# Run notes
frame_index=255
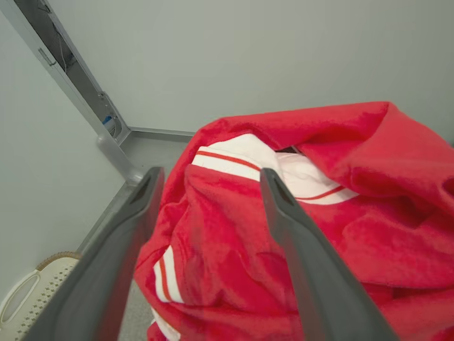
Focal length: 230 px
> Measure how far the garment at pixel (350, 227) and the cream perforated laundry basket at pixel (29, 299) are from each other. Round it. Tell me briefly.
About 68 cm, straight-line.
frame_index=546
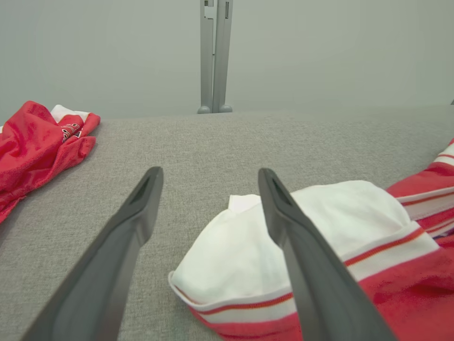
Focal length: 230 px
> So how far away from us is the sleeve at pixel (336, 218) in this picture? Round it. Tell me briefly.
I'd say 16 cm.
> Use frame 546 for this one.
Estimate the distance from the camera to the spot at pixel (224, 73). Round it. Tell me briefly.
That's 64 cm.
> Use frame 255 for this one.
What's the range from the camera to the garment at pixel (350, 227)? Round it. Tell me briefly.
13 cm from the camera.
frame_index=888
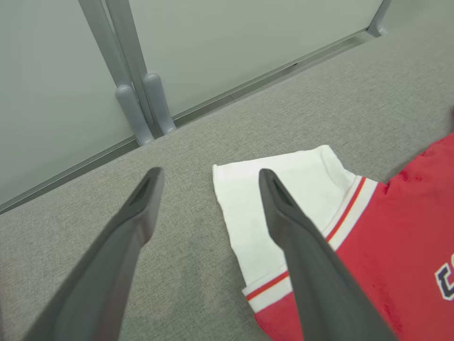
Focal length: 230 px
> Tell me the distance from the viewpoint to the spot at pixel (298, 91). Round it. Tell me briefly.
I'd say 33 cm.
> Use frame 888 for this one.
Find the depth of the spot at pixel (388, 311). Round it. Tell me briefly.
It's 18 cm away.
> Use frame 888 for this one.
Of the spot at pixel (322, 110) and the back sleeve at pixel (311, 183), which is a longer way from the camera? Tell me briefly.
The spot at pixel (322, 110), I'd say.
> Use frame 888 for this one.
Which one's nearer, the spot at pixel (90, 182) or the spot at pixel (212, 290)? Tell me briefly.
Pretty sure it's the spot at pixel (212, 290).
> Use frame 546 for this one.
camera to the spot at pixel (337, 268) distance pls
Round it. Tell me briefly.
7 cm, roughly.
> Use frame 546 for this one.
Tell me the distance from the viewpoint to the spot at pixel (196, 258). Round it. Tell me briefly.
The spot at pixel (196, 258) sits about 13 cm away.
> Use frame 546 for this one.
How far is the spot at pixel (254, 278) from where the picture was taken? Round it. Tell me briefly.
13 cm from the camera.
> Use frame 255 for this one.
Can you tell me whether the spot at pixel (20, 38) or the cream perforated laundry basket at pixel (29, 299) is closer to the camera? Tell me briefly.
Should be the spot at pixel (20, 38).
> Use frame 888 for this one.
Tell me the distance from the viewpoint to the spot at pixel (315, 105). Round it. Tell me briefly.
It's roughly 32 cm from the lens.
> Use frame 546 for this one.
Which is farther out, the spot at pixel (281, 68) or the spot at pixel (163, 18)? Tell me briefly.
The spot at pixel (281, 68) is farther.
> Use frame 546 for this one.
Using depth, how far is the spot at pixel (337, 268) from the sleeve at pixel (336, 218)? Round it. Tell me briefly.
I get 10 cm.
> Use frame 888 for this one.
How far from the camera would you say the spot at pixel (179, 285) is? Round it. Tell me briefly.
It's roughly 19 cm from the lens.
